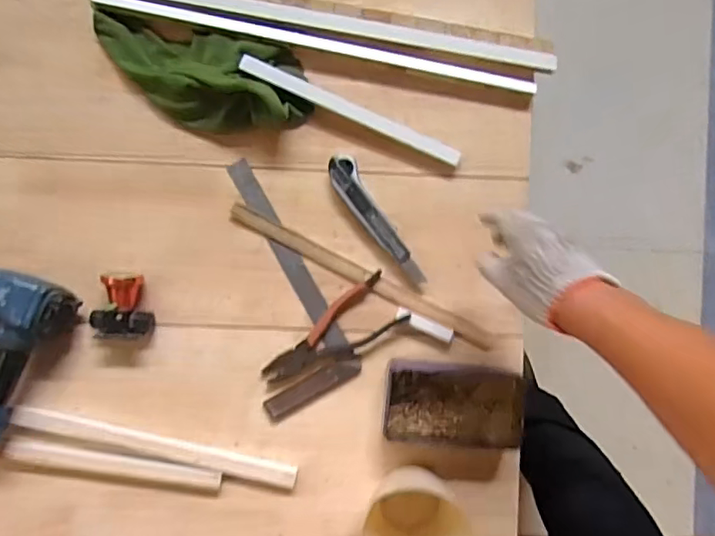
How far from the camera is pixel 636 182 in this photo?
1.21m

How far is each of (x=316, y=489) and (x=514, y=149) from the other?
508mm

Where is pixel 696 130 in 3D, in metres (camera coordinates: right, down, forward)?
(0.718, -0.291, 1.172)

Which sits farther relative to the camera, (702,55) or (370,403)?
(702,55)

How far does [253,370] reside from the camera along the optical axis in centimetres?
73.9

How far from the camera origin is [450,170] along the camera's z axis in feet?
2.38

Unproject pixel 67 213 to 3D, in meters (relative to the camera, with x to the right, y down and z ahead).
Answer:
(-0.368, -0.069, 0.748)

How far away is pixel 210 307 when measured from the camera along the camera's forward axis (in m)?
0.76

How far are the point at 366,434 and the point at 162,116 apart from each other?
48.4 cm

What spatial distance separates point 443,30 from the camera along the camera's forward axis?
2.367 ft

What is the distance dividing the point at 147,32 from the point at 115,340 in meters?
0.39

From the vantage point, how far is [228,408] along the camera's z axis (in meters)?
0.75

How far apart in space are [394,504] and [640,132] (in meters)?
0.94

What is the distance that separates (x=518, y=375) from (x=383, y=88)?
0.41 meters

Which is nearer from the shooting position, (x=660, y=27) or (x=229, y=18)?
(x=229, y=18)

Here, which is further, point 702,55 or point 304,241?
point 702,55

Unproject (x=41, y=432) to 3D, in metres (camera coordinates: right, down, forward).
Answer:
(-0.390, 0.204, 0.731)

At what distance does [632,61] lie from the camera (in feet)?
3.85

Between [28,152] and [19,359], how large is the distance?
258mm

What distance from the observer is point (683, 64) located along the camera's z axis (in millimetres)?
1160

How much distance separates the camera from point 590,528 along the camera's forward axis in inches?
24.93
